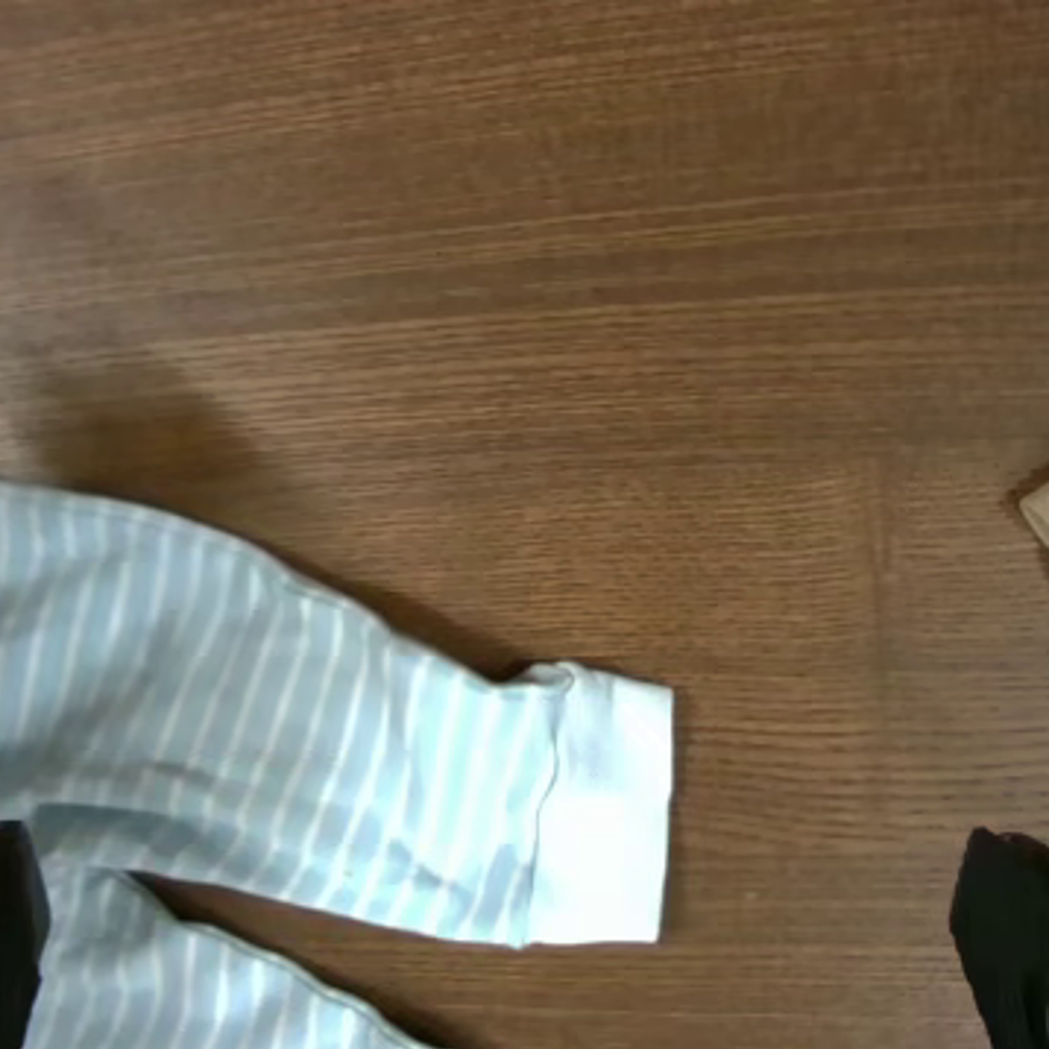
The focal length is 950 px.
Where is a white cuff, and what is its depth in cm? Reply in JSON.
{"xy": [599, 877], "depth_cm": 25.1}
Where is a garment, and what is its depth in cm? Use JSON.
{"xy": [57, 663], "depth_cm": 27.4}
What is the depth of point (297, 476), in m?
0.27
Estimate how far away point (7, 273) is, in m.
0.28
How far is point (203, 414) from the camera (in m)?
0.27
